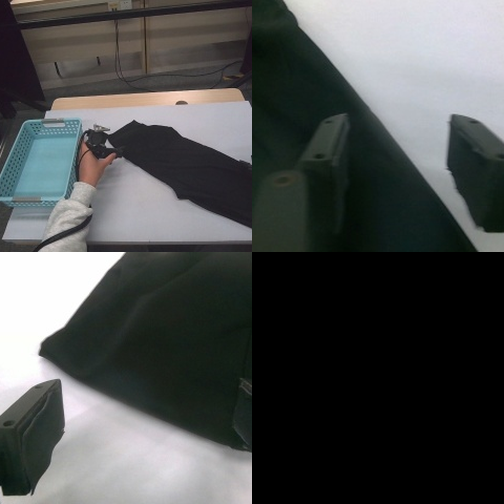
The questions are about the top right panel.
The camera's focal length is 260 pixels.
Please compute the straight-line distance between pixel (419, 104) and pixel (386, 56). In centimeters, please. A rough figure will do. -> My estimate is 4 cm.
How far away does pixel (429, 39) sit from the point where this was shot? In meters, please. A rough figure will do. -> 0.18 m from the camera.
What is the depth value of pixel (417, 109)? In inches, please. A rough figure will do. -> That's 6 in.
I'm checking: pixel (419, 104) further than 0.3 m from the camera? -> No
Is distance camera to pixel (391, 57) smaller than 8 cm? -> No
